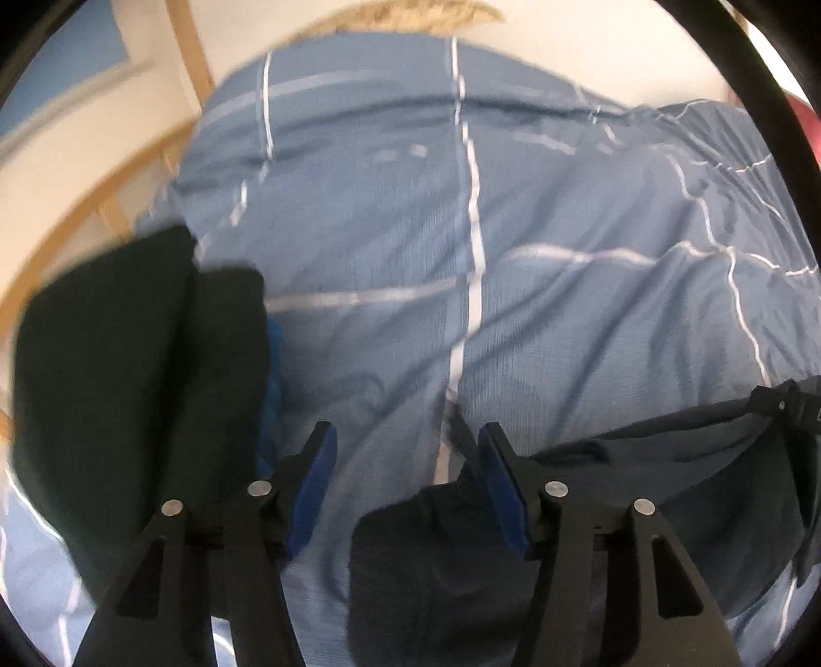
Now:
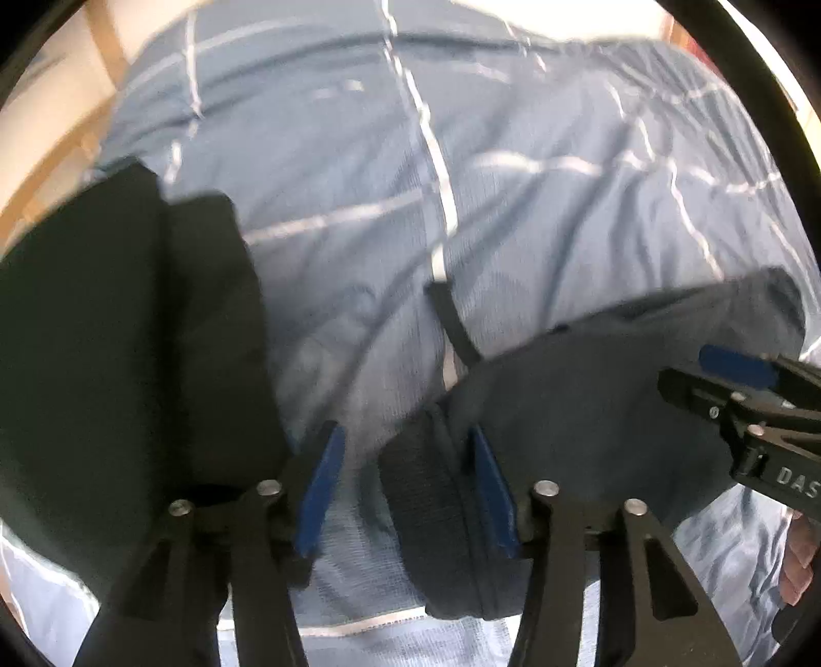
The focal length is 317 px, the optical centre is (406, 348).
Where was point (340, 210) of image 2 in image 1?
[375, 289]
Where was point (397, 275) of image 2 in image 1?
[409, 369]
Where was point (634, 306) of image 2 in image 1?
[657, 426]
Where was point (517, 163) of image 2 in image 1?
[560, 255]
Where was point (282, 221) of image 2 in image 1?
[319, 291]
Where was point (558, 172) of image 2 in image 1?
[603, 265]
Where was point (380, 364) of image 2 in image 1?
[374, 453]
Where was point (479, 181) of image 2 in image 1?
[513, 274]
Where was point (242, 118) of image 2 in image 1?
[308, 171]
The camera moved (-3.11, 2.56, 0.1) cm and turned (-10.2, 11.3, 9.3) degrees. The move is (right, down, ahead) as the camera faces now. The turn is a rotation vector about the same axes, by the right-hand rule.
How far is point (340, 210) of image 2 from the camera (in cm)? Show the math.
Same point in image 1: (375, 289)
Lens distortion: too large to triangulate
Estimated depth ≈ 21.9 cm
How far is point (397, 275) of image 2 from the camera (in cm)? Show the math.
Same point in image 1: (409, 369)
Lens distortion: small
Corrected for the turn = (409, 369) rotated by (10.2, -11.3, -9.3) degrees = (345, 317)
Shift in x = 345 - 397 = -52 px
Pixels from centre = 345 - 406 = -61 px
Depth = (focal length × move right - pixels from centre × move ahead) / shift = (317 × (-3.11) - (-61) × 0.1) / (-52) = (-985.87 - (-6.1)) / (-52) = -979.77 / (-52) = 18.8 cm
